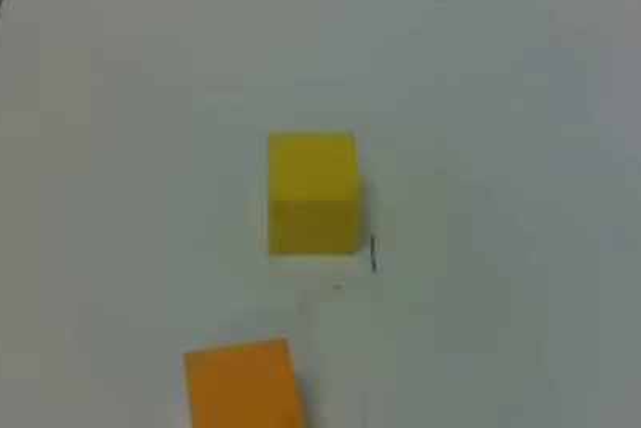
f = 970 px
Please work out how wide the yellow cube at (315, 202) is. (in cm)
I'd say 4.0 cm.
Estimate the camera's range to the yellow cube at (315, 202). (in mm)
It's roughly 422 mm from the lens.
